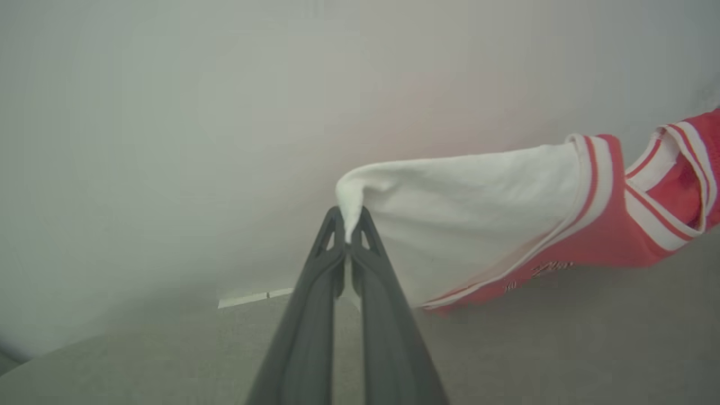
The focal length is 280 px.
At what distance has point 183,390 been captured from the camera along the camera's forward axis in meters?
0.21

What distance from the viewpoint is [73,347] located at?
25.3 centimetres

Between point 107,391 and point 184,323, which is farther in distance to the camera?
point 184,323

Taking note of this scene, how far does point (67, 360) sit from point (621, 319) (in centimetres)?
51.5

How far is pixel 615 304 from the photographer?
0.25 meters

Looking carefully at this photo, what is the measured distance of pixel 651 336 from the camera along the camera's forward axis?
0.22 metres

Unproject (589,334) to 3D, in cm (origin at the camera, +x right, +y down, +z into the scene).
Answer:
(20.1, 12.2, 23.0)

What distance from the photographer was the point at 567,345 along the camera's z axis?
0.22 metres

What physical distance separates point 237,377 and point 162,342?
9.3 centimetres

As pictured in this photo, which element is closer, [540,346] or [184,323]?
[540,346]

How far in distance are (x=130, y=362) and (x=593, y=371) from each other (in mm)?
386

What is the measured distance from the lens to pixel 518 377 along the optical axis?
0.20m

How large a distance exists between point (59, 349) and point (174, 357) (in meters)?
0.14

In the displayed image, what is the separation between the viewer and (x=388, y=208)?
13.8 cm

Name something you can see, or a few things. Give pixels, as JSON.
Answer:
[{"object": "shirt", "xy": [613, 235]}]

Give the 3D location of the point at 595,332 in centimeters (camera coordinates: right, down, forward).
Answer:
(20.8, 12.1, 23.2)

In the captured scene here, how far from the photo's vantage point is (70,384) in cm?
21.7
